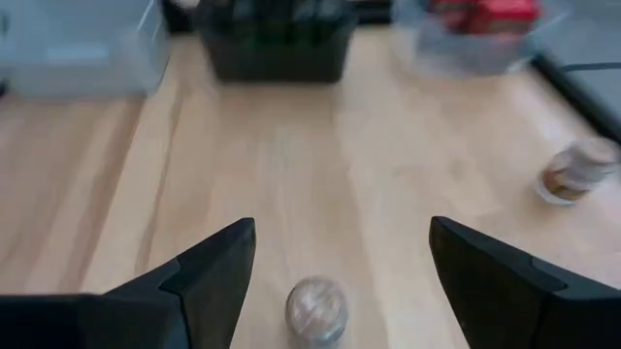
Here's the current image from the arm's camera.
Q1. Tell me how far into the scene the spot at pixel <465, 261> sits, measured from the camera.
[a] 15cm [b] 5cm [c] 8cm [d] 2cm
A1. c

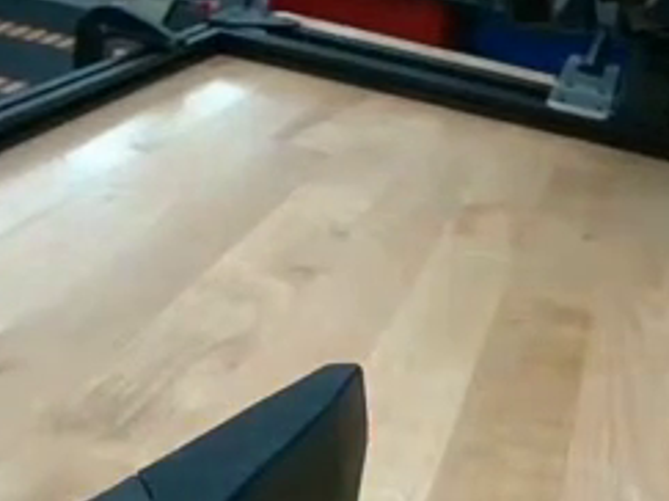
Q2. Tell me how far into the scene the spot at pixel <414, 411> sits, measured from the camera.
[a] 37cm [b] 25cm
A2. a

